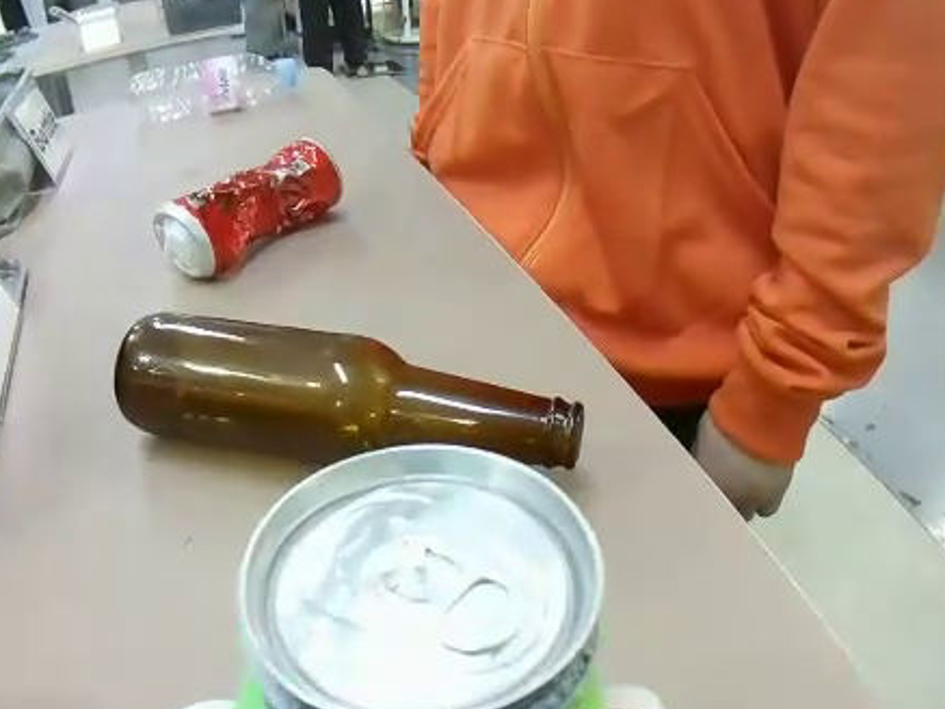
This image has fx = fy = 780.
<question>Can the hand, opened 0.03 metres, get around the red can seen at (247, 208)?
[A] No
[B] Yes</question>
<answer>A</answer>
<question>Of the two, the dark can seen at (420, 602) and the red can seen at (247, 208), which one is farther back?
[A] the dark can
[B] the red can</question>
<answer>B</answer>
